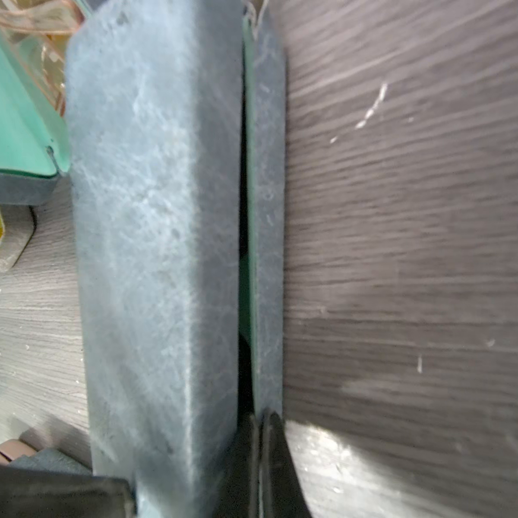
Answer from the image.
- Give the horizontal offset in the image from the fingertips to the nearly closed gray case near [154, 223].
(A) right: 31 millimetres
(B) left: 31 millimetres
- (B) left: 31 millimetres
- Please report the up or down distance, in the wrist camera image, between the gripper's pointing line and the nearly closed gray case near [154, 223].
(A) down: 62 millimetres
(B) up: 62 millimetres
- (B) up: 62 millimetres
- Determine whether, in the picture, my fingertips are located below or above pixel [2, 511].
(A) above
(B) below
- (A) above
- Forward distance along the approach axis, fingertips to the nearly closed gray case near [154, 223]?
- 8 millimetres
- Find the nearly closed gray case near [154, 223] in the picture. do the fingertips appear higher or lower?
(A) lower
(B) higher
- (A) lower
